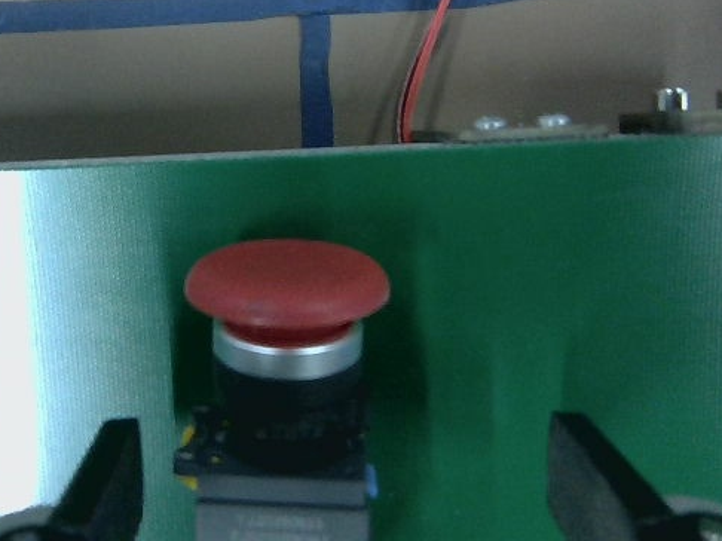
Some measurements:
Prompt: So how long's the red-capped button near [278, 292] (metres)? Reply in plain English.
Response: At full length, the red-capped button near [278, 292] measures close to 0.041 m.

